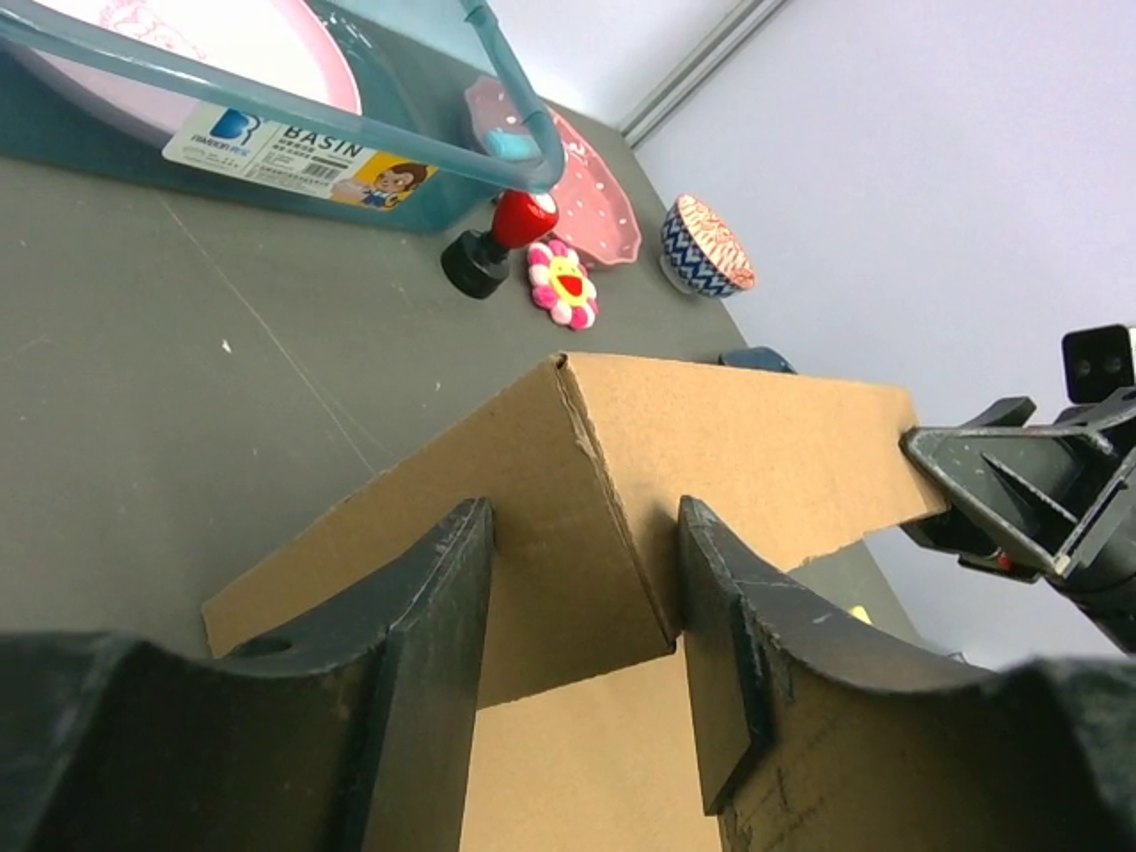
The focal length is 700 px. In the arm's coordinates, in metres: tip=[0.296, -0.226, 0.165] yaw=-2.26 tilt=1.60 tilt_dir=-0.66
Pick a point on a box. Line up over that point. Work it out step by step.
Box: at (586, 453)
Spot straight below the gripper: (581, 516)
Offset right in the picture ≈ -0.014 m
Offset up in the picture ≈ -0.001 m
Picture right, in the arm's axes = (cos(yaw), sin(yaw)) = (cos(-2.26), sin(-2.26)) = (-0.636, -0.772)
Picture up, in the arm's axes = (-sin(yaw), cos(yaw)) = (0.772, -0.636)
Move = offset right × picture right + offset up × picture up = -0.014 × (-0.636, -0.772) + (-0.001) × (0.772, -0.636) = (0.008, 0.011) m
Goal = tip + move = (0.296, -0.226) + (0.008, 0.011) = (0.304, -0.215) m
Length of the move = √(0.008² + 0.011²) = 0.014 m
Lined up already (within 0.02 m)? 0.014 < 0.02, so yes
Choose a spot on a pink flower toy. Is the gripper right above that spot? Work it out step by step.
Pink flower toy: at (558, 276)
Spot straight below the gripper: (581, 516)
Offset right in the picture ≈ 0.104 m (measured parallel to the ground, though from here the point appears left of the landing spot)
Offset up in the picture ≈ 0.337 m
Picture right, in the arm's axes = (cos(yaw), sin(yaw)) = (cos(-2.26), sin(-2.26)) = (-0.636, -0.772)
Picture up, in the arm's axes = (-sin(yaw), cos(yaw)) = (0.772, -0.636)
Move = offset right × picture right + offset up × picture up = 0.104 × (-0.636, -0.772) + 0.337 × (0.772, -0.636) = (0.194, -0.295) m
Goal = tip + move = (0.296, -0.226) + (0.194, -0.295) = (0.490, -0.521) m
Length of the move = √(0.194² + (-0.295)²) = 0.353 m
Lined up (within 0.02 m)? 0.353 ≥ 0.02, so no
